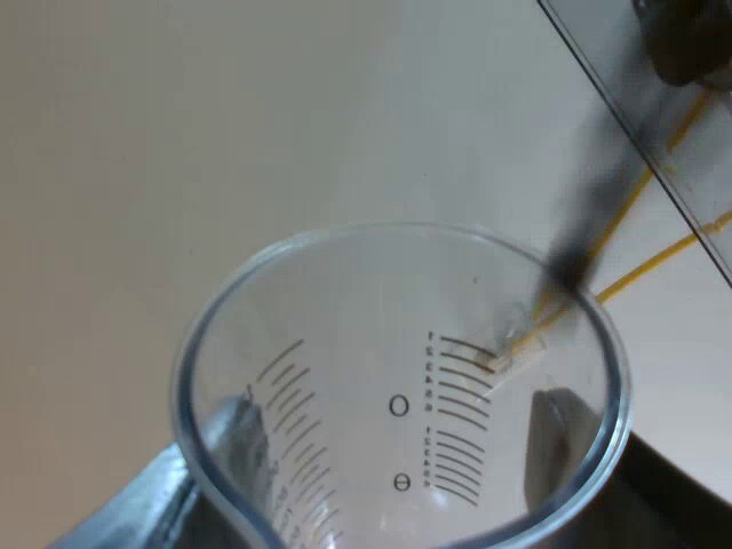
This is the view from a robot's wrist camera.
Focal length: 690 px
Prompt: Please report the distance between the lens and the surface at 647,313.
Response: 82.3 cm or so.

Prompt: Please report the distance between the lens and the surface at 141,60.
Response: 69.5 cm or so.

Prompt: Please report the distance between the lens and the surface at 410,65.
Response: 74.7 cm or so.

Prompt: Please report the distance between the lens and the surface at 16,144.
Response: 69.9 cm or so.

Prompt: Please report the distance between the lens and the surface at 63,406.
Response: 75.0 cm or so.

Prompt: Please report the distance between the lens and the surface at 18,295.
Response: 72.7 cm or so.

